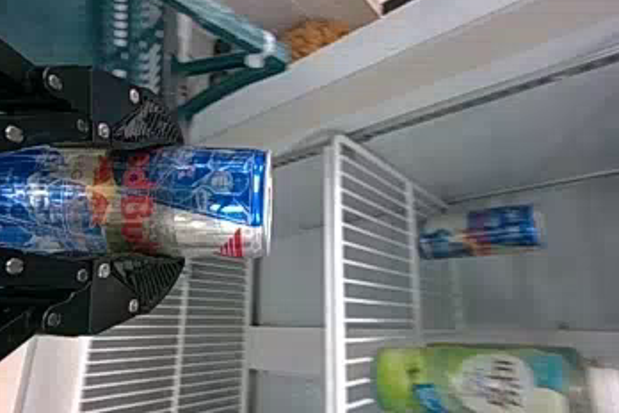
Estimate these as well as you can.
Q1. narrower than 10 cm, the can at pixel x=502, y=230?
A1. yes

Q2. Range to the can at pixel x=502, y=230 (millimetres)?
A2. 414

